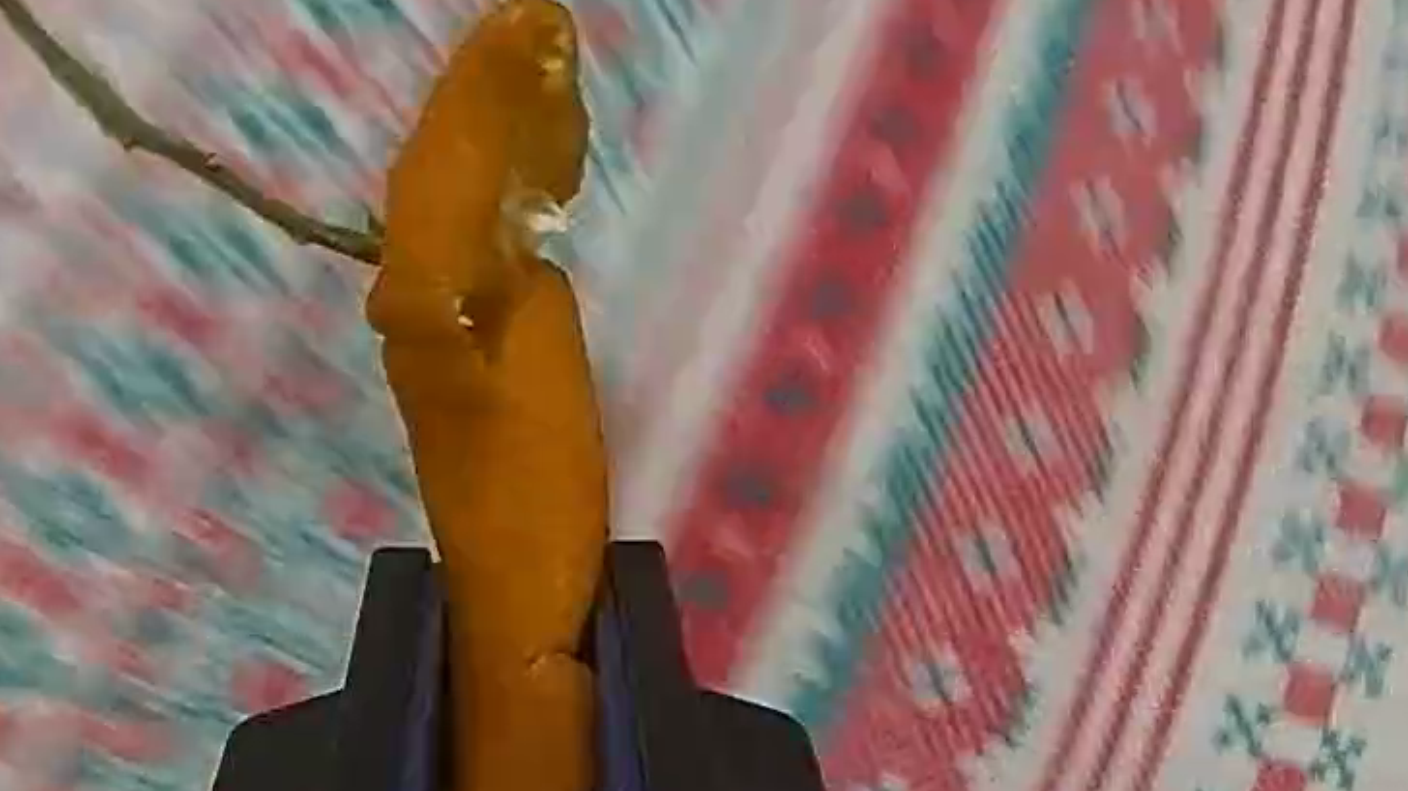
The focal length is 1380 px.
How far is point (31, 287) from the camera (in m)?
0.165
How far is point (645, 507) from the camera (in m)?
0.152
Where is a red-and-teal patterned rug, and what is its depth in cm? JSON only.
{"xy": [1383, 449], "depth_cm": 14.8}
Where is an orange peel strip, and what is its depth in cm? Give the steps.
Position in the image: (513, 430)
Opposite edges: (411, 461), (607, 449)
Size in the image = √((607 − 411)² + (461 − 449)²) = 196 px
Physical size ≈ 1.6 cm
Depth = focal length × physical size ÷ size in the image = 1380 × 1.6 ÷ 196 = 11.3 cm
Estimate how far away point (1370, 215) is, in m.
0.160
